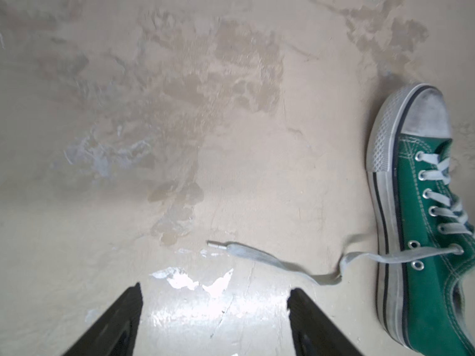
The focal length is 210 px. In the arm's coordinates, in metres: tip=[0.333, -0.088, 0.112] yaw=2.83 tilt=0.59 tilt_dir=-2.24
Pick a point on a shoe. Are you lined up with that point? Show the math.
Shoe: pixel (421, 215)
Spot straight below the gripper: (188, 249)
Gap right in the picture: about 0.219 m
Gap up in the picture: about 0.028 m
Picture right, in the arm's axes = (cos(yaw), sin(yaw)) = (cos(2.83), sin(2.83)) = (-0.952, 0.307)
Picture up, in the arm's axes = (-sin(yaw), cos(yaw)) = (-0.307, -0.952)
Move = gap right * picture right + gap up * picture up = 0.219 * (-0.952, 0.307) + 0.028 * (-0.307, -0.952) = (-0.217, 0.041) m
New position = tip + move = (0.333, -0.088) + (-0.217, 0.041) = (0.116, -0.047) m
Length of the move = sqrt((-0.217)^2 + 0.041^2) = 0.221 m
Lined up (within 0.02 m)? 0.221 >= 0.02, so no
